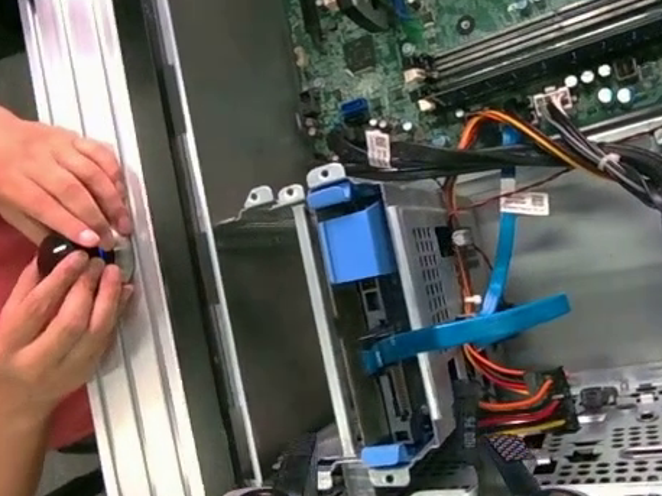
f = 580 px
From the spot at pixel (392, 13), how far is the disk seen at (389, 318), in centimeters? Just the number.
21.4
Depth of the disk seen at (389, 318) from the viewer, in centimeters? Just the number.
23.1
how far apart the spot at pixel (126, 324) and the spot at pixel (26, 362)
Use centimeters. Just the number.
8.6
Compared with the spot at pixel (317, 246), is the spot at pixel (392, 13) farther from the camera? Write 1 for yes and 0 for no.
1
